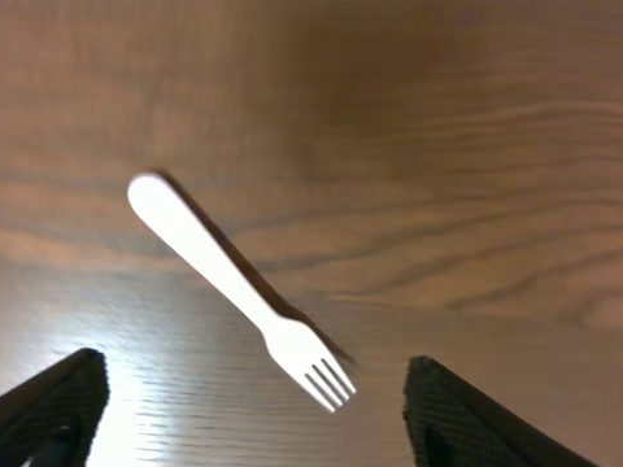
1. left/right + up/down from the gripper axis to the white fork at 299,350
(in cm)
2.5 cm to the right, 8.5 cm down
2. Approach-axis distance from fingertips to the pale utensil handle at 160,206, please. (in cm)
Around 13.8 cm
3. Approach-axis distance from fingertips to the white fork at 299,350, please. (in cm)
Around 11.3 cm
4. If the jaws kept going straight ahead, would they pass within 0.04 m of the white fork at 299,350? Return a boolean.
False
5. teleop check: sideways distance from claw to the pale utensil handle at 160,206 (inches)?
2.0 in to the left
